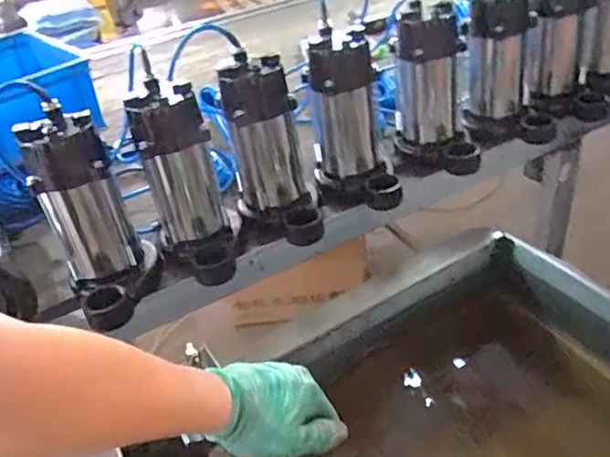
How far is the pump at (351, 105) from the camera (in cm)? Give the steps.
Edge pixels: (327, 24), (370, 207)
Real size ≈ 27.2 cm
Apparent size = √((370 − 327)² + (207 − 24)²) = 188 px
Focal length ≈ 570 px
Distance = focal length × real size ÷ apparent size = 570 × 27.2 ÷ 188 = 82.5 cm
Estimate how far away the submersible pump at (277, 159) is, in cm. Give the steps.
Edge pixels: (242, 49), (289, 243)
Real size ≈ 27.3 cm
Apparent size = √((289 − 242)² + (243 − 49)²) = 200 px
Distance = focal length × real size ÷ apparent size = 570 × 27.3 ÷ 200 = 77.8 cm
